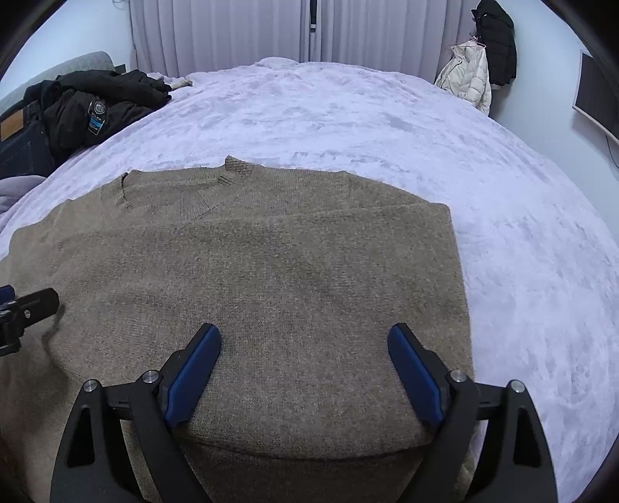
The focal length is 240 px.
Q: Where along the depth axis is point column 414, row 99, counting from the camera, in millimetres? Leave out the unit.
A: 446
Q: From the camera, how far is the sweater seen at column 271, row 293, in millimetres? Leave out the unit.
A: 115
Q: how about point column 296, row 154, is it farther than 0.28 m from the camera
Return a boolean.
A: False
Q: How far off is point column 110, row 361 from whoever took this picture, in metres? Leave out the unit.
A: 0.091
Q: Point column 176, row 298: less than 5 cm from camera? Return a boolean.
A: False
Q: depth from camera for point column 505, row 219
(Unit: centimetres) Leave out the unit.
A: 16.5
